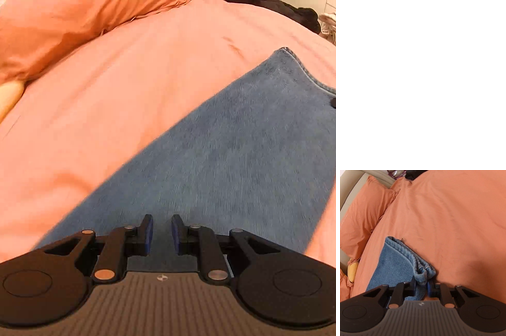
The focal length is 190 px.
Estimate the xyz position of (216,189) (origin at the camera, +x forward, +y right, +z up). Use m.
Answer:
(0.167, 0.044, -0.019)

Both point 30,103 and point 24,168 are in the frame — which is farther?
point 30,103

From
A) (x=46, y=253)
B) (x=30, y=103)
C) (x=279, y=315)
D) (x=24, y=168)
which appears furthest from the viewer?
(x=30, y=103)

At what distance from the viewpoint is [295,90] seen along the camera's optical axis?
21.1 cm

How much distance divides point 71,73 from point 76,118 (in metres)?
0.168

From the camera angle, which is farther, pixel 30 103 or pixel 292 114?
pixel 30 103

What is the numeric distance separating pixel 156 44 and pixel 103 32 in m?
0.240

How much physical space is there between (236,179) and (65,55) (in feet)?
1.800

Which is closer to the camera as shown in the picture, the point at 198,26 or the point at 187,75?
the point at 187,75

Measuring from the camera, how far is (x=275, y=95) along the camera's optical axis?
206mm

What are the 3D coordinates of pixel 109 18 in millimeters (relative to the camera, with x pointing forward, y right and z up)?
(422, -171, 446)

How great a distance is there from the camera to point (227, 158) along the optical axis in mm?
178

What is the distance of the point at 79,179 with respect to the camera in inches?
8.86

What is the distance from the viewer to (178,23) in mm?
396

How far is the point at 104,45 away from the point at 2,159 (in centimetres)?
35.6

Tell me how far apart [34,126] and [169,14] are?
19.03 inches

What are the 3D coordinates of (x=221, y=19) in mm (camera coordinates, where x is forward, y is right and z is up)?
(387, 148, 399)

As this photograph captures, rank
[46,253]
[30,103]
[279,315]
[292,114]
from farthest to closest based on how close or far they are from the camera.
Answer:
1. [30,103]
2. [292,114]
3. [46,253]
4. [279,315]

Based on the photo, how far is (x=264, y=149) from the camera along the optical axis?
180 millimetres

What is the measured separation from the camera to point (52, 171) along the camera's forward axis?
23.9cm

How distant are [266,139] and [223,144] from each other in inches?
2.00

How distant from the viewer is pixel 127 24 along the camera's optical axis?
1.471 ft

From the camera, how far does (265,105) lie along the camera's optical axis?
0.657 ft
